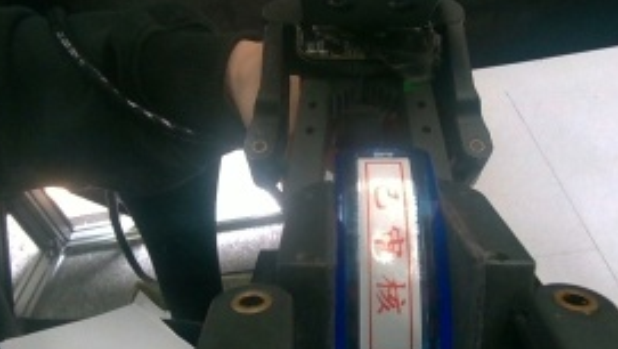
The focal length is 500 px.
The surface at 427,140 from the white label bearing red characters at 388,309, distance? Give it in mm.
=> About 90 mm apart.
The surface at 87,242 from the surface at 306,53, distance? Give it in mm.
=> About 1503 mm apart.
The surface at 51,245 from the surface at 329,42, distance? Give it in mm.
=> About 1514 mm apart.
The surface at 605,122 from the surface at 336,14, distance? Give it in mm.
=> About 331 mm apart.
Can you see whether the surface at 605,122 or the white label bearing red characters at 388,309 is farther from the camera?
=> The surface at 605,122 sits farther back.
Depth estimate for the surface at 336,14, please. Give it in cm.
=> The depth is 16.3 cm.
